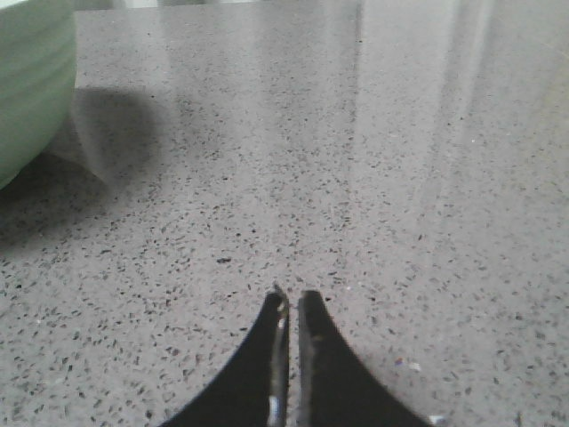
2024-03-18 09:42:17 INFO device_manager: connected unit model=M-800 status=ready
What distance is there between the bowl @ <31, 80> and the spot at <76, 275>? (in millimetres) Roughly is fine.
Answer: 86 millimeters.
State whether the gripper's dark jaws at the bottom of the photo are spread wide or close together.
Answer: Close together
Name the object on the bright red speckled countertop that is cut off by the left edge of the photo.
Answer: A pale green, bowl-like object; the countertop is grey.
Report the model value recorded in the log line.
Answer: The model recorded is M-800.
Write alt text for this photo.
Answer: A dark gripper points across a speckled grey surface, with a rounded pale green object at the left edge.
